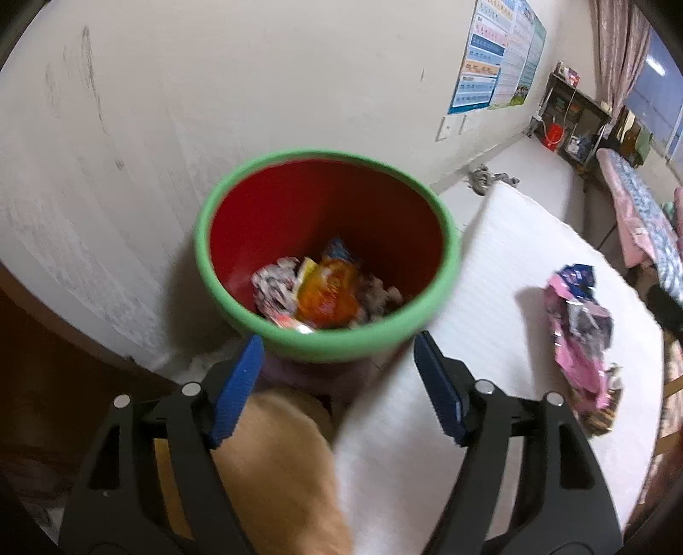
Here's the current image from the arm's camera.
distance camera to the spot at column 293, row 243: 386 millimetres
range to the orange packet at column 327, row 295: 360 millimetres
depth difference (the spot at column 500, row 164 farther than the spot at column 455, row 185): 204 millimetres
range to the spot at column 388, row 282: 364 millimetres
the spot at column 242, row 258 z-depth: 322 millimetres
